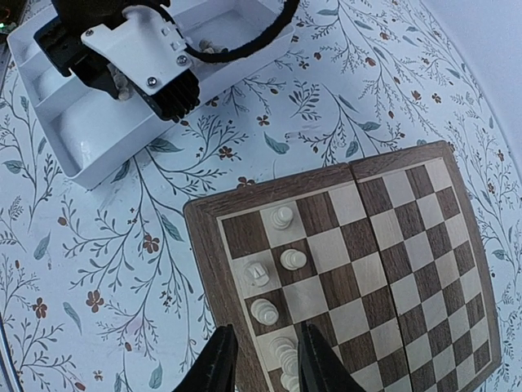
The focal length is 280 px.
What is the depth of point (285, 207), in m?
0.216
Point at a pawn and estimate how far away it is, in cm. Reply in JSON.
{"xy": [263, 310], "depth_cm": 19.0}
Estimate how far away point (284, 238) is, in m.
0.210
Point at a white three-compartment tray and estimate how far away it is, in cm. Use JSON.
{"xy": [93, 131], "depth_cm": 23.3}
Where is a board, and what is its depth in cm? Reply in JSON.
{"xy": [392, 285], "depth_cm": 21.2}
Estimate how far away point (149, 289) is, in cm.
20.8
